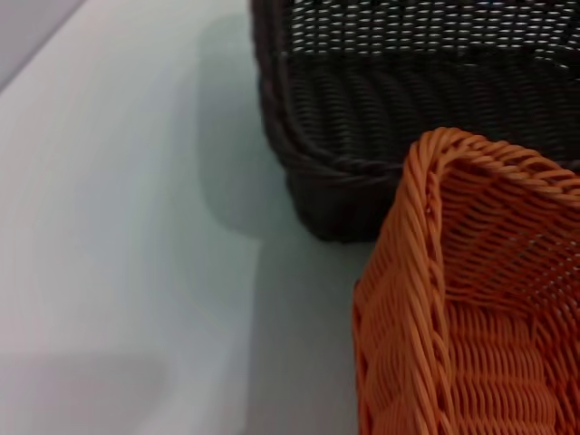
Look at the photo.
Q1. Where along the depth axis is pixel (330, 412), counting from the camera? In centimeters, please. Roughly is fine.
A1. 35

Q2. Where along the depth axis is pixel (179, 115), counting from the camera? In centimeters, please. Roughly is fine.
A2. 48

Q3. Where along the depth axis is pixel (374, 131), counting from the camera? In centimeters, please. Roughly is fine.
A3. 46

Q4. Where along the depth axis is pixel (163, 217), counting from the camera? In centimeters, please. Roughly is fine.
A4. 42

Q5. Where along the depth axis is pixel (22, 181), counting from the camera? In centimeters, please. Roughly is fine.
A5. 41

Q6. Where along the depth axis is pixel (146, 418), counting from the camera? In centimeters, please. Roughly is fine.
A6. 34

